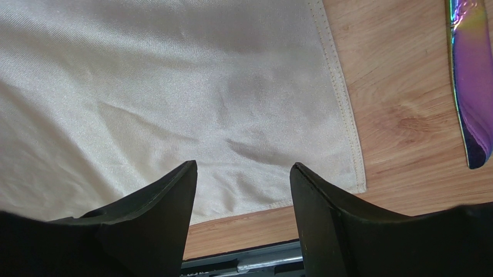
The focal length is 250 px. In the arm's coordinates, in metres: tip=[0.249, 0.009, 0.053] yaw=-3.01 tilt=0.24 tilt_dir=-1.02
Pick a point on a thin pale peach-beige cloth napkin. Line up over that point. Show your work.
Thin pale peach-beige cloth napkin: pixel (173, 87)
Spot straight below the gripper: (248, 127)
Gap right in the image ≈ -0.049 m
Gap up in the image ≈ 0.031 m
Image right, in the arm's axes = (cos(yaw), sin(yaw)) = (cos(-3.01), sin(-3.01)) = (-0.991, -0.131)
Image up, in the arm's axes = (-sin(yaw), cos(yaw)) = (0.131, -0.991)
Move = gap right · image right + gap up · image up = -0.049 · (-0.991, -0.131) + 0.031 · (0.131, -0.991) = (0.053, -0.024) m
New position = tip + move = (0.249, 0.009) + (0.053, -0.024) = (0.302, -0.015) m
Distance to move = √(0.053² + (-0.024)²) = 0.058 m
Already lined up (within 0.02 m)? 0.058 ≥ 0.02, so no
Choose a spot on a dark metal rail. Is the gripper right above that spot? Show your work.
Dark metal rail: pixel (249, 264)
Spot straight below the gripper: (248, 127)
Gap right in the image ≈ 0.000 m
Gap up in the image ≈ -0.231 m
Image right, in the arm's axes = (cos(yaw), sin(yaw)) = (cos(-3.01), sin(-3.01)) = (-0.991, -0.131)
Image up, in the arm's axes = (-sin(yaw), cos(yaw)) = (0.131, -0.991)
Move = gap right · image right + gap up · image up = 0.000 · (-0.991, -0.131) + (-0.231) · (0.131, -0.991) = (-0.030, 0.229) m
New position = tip + move = (0.249, 0.009) + (-0.030, 0.229) = (0.219, 0.238) m
Distance to move = √((-0.030)² + 0.229²) = 0.231 m
Lined up (within 0.02 m)? 0.231 ≥ 0.02, so no
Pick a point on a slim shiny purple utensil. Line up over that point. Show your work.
Slim shiny purple utensil: pixel (470, 75)
Spot straight below the gripper: (248, 127)
Gap right in the image ≈ 0.126 m
Gap up in the image ≈ 0.045 m
Image right, in the arm's axes = (cos(yaw), sin(yaw)) = (cos(-3.01), sin(-3.01)) = (-0.991, -0.131)
Image up, in the arm's axes = (-sin(yaw), cos(yaw)) = (0.131, -0.991)
Move = gap right · image right + gap up · image up = 0.126 · (-0.991, -0.131) + 0.045 · (0.131, -0.991) = (-0.119, -0.061) m
New position = tip + move = (0.249, 0.009) + (-0.119, -0.061) = (0.130, -0.052) m
Distance to move = √((-0.119)² + (-0.061)²) = 0.134 m
Already lined up (within 0.02 m)? 0.134 ≥ 0.02, so no
